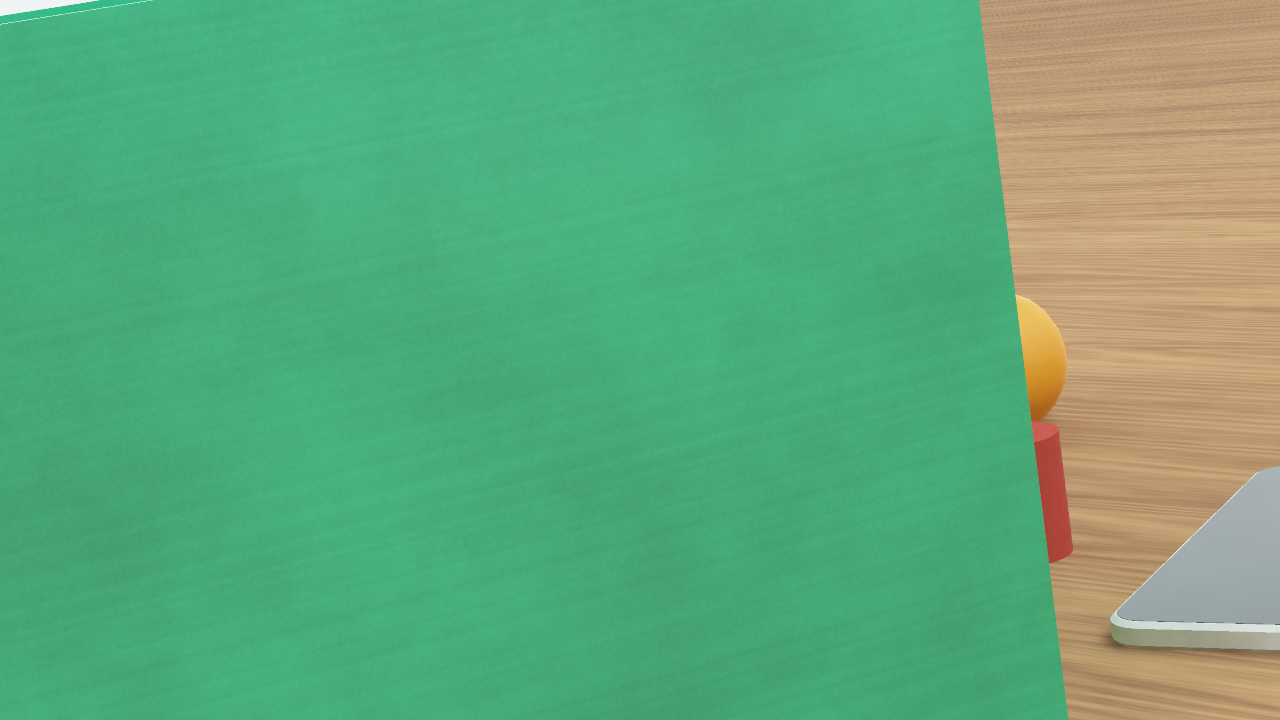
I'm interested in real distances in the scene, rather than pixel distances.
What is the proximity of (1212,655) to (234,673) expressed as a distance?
0.29 meters

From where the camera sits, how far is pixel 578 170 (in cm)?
51.8

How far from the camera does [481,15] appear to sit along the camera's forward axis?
50.5 centimetres

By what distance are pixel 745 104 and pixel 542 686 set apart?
0.14 metres

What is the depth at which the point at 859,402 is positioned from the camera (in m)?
0.55

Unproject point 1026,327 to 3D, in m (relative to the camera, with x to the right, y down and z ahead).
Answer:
(0.147, -0.012, 0.907)

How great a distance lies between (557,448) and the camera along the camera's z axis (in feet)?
1.72

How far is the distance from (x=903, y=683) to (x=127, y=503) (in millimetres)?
191

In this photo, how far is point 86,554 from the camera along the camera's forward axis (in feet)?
1.59

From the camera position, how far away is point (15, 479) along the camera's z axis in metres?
0.48

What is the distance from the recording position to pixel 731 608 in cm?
54.5

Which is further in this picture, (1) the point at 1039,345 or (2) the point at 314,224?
(1) the point at 1039,345

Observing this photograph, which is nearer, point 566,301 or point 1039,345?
point 566,301

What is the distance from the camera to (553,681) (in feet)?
1.74

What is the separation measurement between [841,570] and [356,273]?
137 mm

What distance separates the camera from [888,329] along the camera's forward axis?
0.55m

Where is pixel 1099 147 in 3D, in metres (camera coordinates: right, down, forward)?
(0.333, -0.154, 1.730)

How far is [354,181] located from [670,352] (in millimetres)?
83

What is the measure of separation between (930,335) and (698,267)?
0.06 m

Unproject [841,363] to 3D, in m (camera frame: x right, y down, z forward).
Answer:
(0.046, 0.001, 0.549)
